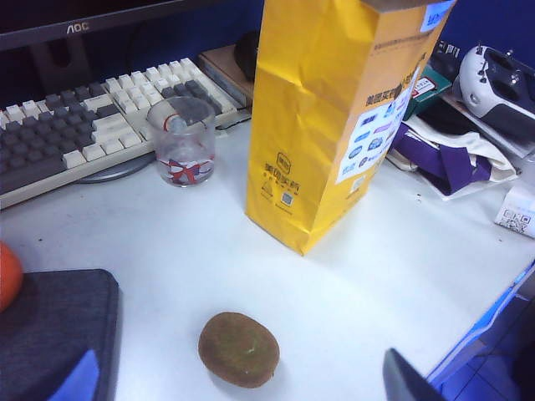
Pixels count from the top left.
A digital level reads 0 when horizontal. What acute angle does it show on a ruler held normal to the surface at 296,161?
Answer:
1°
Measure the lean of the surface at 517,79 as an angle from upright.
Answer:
77°
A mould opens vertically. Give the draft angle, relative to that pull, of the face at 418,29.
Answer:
5°
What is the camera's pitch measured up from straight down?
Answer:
43°
